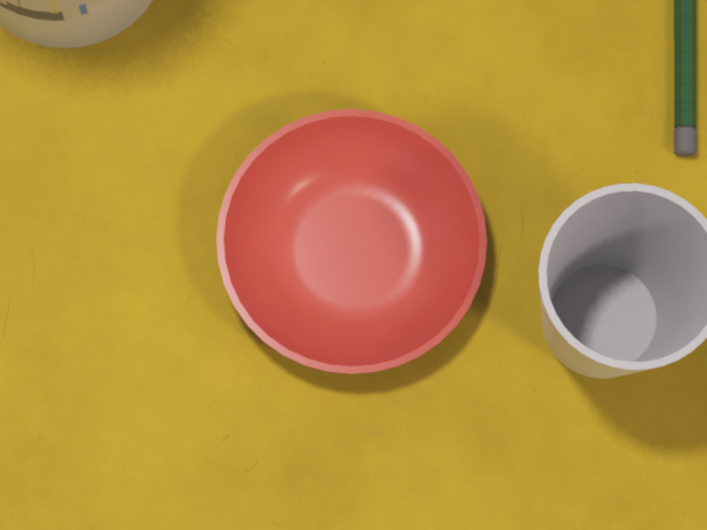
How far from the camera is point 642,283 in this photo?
3.362ft

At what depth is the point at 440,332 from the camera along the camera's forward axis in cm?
99.7

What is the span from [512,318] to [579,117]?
0.305 feet

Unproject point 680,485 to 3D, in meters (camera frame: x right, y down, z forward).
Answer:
(0.137, 0.092, 1.013)

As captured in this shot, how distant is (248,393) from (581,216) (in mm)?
164

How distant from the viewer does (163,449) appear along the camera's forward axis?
1009 mm

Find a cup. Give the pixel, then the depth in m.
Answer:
[624, 281], 1.025 m

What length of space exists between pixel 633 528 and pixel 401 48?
228 millimetres

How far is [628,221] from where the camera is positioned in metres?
0.973

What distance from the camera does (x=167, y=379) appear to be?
1.015 m

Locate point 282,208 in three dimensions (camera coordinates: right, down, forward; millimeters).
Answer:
(-30, -24, 1025)

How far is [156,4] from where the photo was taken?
1.047m

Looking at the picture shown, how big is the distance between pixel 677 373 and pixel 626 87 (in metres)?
0.126

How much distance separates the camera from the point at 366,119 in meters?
1.015

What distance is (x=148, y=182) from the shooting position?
1031 millimetres
